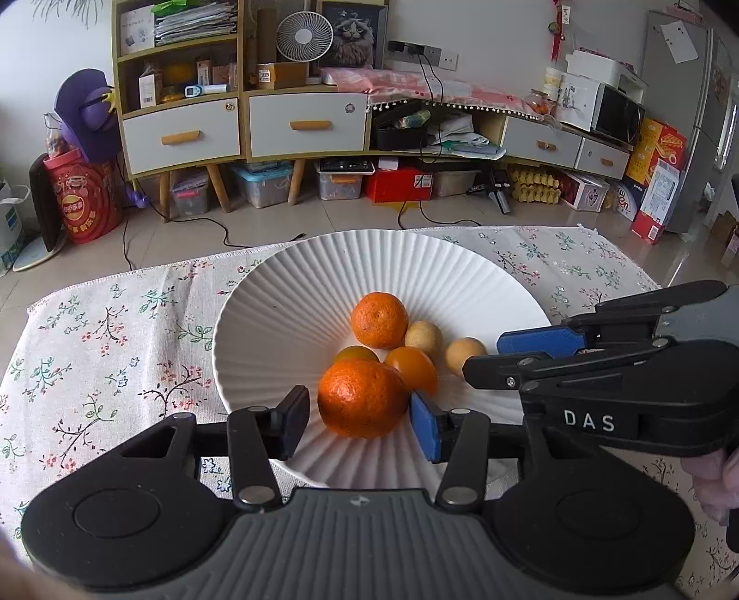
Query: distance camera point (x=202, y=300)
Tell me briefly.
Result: Point (x=202, y=300) has a depth from the camera of 10.5in.
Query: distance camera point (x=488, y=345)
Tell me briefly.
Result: Point (x=488, y=345) has a depth from the camera of 8.6in.
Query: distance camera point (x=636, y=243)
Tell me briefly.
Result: Point (x=636, y=243) has a depth from the camera of 50.5in.
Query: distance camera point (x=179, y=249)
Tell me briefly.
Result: Point (x=179, y=249) has a depth from the camera of 35.4in.
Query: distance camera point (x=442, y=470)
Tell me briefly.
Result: Point (x=442, y=470) has a depth from the camera of 5.6in.
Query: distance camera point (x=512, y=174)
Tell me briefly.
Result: Point (x=512, y=174) has a depth from the camera of 50.1in.
